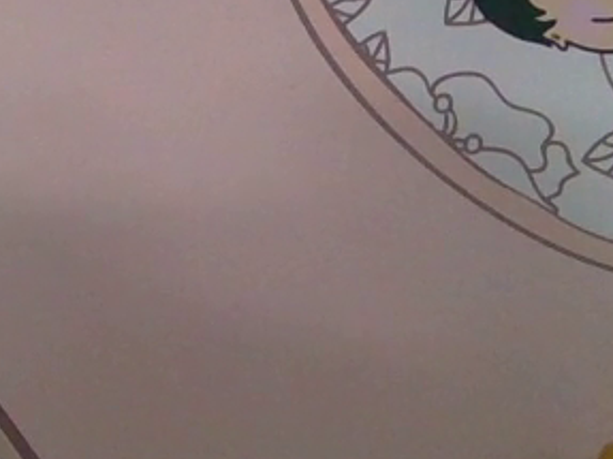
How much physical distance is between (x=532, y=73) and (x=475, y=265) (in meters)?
0.03

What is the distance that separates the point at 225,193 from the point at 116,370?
2.4 cm

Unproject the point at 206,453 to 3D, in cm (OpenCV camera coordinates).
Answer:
(-1.1, 2.5, 9.5)

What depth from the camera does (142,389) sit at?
9.5cm

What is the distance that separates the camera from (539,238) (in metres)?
0.11

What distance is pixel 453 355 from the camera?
10.4 cm

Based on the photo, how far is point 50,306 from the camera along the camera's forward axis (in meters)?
0.10

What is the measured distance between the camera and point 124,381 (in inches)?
3.74

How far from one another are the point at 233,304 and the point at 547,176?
43 millimetres

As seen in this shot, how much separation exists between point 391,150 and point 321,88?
0.01 metres

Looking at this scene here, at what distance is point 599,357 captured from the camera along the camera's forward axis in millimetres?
107

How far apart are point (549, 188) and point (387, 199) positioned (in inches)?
0.81

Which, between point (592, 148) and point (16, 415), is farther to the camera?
point (592, 148)

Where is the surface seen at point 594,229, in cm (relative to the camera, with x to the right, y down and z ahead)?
(3.5, 0.0, 11.1)

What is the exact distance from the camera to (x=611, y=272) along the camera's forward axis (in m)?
0.11

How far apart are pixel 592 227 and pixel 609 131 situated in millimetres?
13

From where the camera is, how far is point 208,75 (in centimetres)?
10.3

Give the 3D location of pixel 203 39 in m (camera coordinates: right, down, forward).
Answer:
(-0.013, -0.024, 0.104)

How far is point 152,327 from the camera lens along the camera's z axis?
97mm
